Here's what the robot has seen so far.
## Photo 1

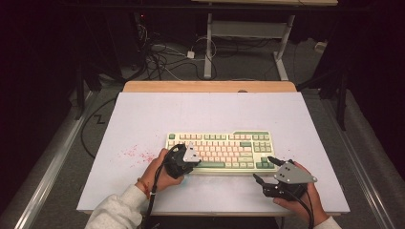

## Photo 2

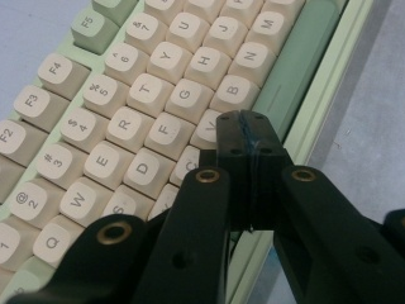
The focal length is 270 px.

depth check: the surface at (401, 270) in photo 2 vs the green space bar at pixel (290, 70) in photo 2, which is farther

the green space bar at pixel (290, 70) in photo 2

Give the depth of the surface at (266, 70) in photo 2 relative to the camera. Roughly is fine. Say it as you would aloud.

twelve centimetres

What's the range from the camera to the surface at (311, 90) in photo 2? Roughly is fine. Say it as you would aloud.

twelve centimetres

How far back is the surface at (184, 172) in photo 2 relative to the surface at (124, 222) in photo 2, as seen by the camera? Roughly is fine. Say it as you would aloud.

five centimetres

